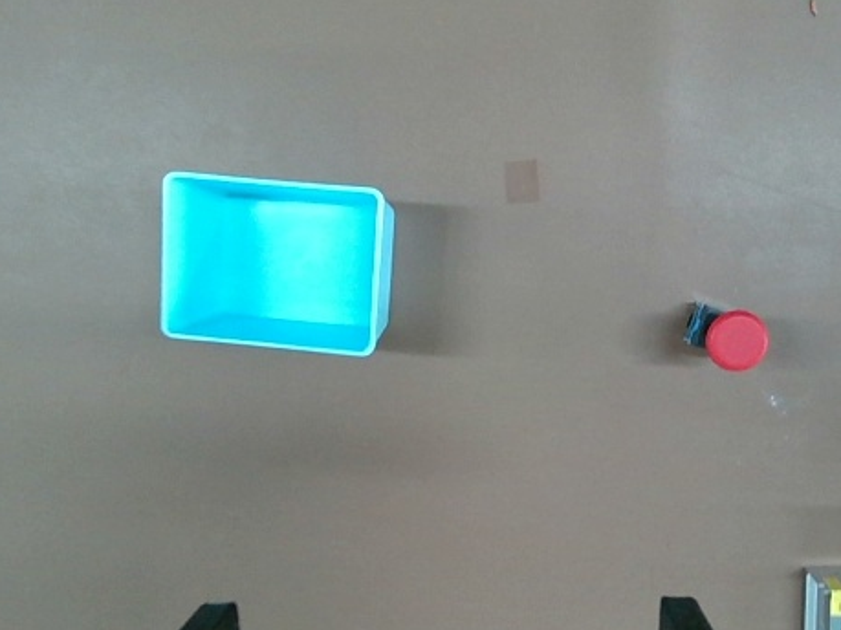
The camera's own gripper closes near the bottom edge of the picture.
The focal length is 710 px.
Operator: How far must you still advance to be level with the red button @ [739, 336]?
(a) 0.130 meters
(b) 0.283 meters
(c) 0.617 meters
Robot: (b) 0.283 meters
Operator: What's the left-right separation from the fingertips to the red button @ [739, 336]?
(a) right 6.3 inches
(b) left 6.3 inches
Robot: (a) right 6.3 inches
